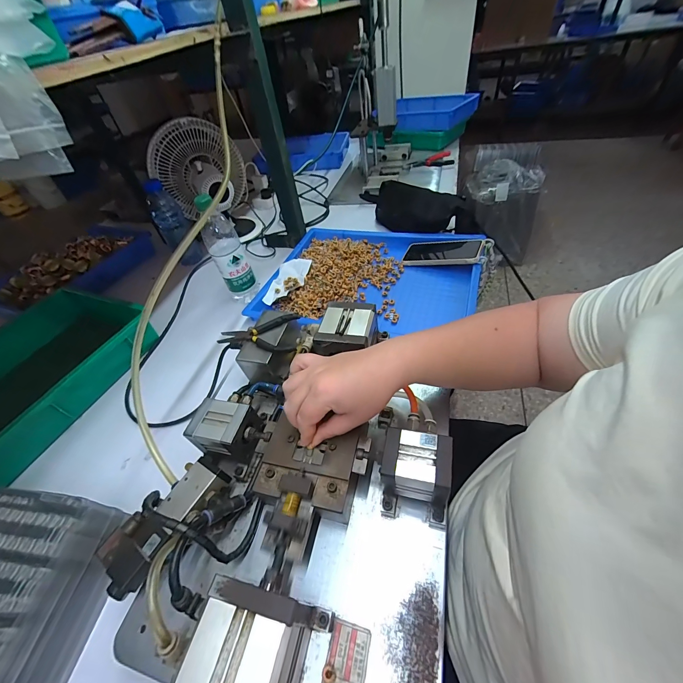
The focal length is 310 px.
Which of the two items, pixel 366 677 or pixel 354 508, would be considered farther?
pixel 354 508

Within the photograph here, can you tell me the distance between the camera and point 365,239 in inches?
30.78

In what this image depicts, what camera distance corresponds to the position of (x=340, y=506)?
0.31m

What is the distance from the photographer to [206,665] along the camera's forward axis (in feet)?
0.73

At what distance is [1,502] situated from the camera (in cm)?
35.7

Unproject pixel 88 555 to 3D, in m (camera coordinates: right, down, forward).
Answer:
(-0.275, 0.232, 0.336)

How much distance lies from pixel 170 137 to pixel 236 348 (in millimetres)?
615

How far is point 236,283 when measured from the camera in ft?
2.13

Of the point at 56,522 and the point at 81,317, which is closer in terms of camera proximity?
the point at 56,522

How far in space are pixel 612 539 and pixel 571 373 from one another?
0.17 metres

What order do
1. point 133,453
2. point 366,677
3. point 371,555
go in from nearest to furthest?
point 366,677 → point 371,555 → point 133,453

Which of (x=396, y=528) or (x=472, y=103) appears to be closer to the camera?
(x=396, y=528)

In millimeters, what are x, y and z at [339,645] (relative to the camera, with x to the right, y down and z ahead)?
(-2, 267, 273)

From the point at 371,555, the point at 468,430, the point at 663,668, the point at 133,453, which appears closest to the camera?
the point at 663,668

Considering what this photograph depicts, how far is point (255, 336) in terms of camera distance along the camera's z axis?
0.45 meters

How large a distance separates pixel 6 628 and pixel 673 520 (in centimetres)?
52.2

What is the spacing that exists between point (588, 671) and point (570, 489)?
0.09 meters

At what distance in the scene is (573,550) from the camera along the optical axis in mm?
186

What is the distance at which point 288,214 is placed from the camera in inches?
30.52

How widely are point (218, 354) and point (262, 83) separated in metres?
0.51

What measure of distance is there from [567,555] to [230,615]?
0.794 ft

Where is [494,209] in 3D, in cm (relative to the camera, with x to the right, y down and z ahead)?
(79.6, -68.8, 161.6)

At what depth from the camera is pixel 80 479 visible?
1.663 feet
